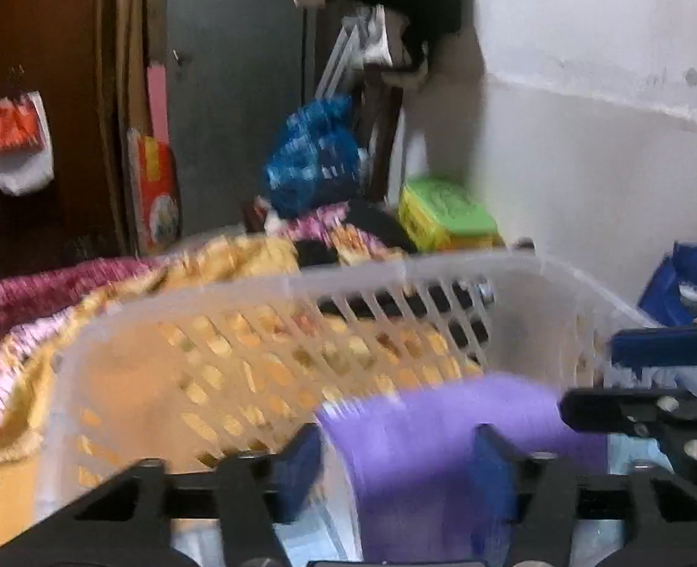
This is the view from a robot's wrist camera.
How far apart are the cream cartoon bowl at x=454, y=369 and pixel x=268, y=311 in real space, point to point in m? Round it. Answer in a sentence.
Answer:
I don't see any cream cartoon bowl in this image.
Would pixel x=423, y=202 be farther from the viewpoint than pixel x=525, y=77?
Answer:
Yes
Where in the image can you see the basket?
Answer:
x=161, y=379
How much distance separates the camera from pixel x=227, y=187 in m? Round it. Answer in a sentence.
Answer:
Pixel x=227, y=187 sits about 2.48 m away.
